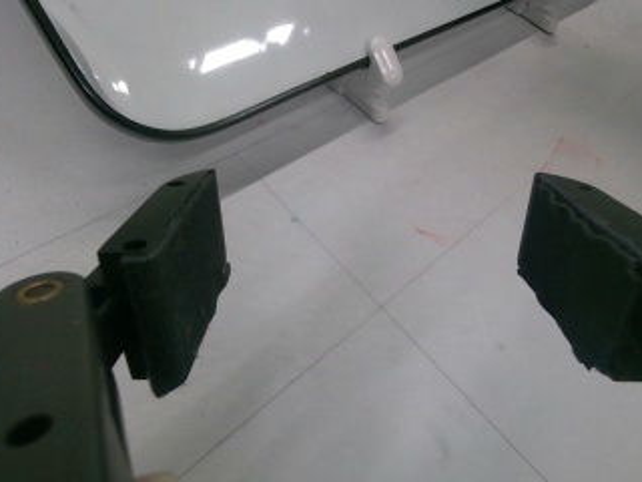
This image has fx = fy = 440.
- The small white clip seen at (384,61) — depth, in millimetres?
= 190
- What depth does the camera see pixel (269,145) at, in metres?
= 0.198
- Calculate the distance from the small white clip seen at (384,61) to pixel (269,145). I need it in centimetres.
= 6.3
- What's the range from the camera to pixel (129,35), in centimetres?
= 14.3
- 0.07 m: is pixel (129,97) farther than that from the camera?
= Yes.
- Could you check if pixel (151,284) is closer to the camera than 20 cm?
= Yes.
